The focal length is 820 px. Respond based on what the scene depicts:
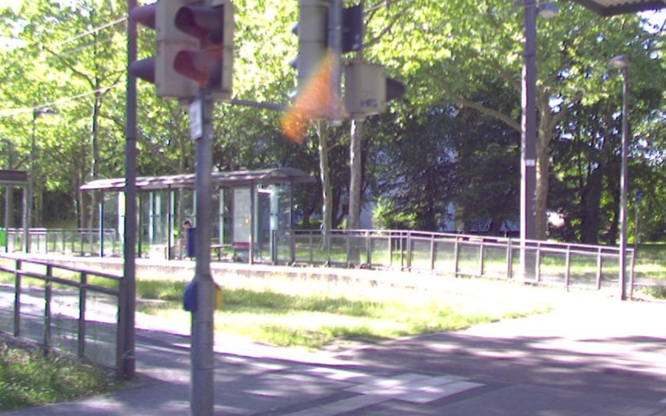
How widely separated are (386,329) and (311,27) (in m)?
5.31

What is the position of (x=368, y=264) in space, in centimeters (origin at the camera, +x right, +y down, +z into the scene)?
(91, 136, 2023)

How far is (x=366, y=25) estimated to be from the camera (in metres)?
6.12

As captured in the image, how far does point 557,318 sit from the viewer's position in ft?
39.1

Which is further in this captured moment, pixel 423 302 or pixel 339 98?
pixel 423 302

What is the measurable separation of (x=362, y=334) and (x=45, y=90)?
109ft

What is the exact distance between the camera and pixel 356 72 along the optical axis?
6242 mm

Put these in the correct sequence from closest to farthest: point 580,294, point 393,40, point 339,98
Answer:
point 339,98, point 580,294, point 393,40

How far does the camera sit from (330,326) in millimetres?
10822

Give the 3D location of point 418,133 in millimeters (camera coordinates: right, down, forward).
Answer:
(4877, -4065, 45794)

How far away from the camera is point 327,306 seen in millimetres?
13251

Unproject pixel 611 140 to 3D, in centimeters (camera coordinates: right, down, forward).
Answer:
(1448, -341, 4150)

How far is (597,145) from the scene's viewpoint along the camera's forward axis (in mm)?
42437

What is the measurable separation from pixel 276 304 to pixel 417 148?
131 feet

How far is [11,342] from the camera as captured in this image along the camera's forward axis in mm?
9393

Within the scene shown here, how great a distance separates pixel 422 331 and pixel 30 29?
70.0ft

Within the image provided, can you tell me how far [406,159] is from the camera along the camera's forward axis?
51534mm

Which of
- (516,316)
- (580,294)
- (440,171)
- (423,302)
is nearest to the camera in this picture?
(516,316)

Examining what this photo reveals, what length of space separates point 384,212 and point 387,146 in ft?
13.4

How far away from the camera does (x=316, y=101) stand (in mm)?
6287

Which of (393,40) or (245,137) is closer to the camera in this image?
(393,40)

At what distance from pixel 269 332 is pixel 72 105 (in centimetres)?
4086
